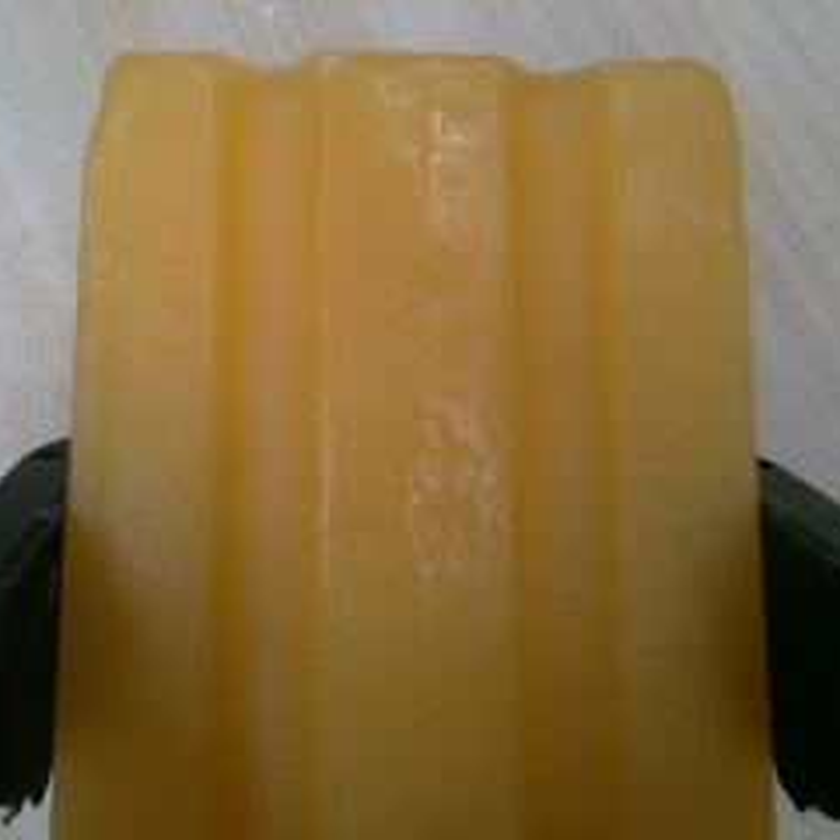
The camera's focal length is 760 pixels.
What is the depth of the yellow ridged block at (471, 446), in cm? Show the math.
Real size: about 6.3 cm
Endpoints: (75, 446), (750, 446)
Size in the image = 750 - 75 = 675 px
Depth = focal length * real size / size in the image = 760 * 6.3 / 675 = 7.1 cm
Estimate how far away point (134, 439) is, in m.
0.071
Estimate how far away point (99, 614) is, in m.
0.071
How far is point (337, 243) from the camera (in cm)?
7.0
